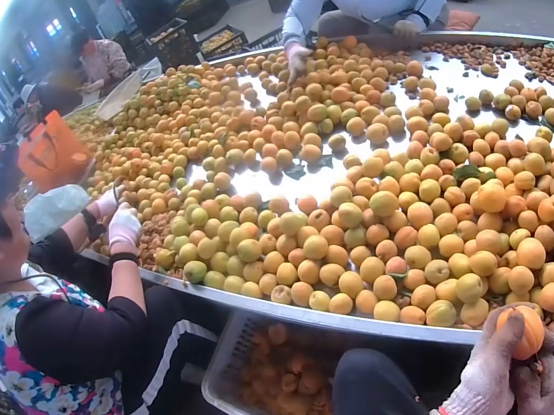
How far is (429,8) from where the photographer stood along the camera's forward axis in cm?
97.7

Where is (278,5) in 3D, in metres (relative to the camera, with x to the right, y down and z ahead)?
(-0.122, -1.971, 2.847)

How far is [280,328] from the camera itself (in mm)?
827

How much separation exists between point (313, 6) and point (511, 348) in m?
1.316

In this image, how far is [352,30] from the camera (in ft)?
4.147

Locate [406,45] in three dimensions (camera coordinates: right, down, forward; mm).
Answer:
(433, -606, 1040)

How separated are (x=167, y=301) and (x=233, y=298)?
149mm

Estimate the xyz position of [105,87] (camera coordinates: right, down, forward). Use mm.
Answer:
(-1338, -858, 2118)

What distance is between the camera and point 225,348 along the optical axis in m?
0.788

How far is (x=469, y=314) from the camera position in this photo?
0.448 meters

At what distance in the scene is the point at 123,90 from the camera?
1.625m

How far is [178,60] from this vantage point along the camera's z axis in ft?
7.077

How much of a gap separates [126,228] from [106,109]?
1144mm

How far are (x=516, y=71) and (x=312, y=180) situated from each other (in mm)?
738

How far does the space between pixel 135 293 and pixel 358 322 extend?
1.487 feet

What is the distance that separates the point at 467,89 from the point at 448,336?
726mm

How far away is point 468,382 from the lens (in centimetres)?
24.1

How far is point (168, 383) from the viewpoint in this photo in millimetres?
675
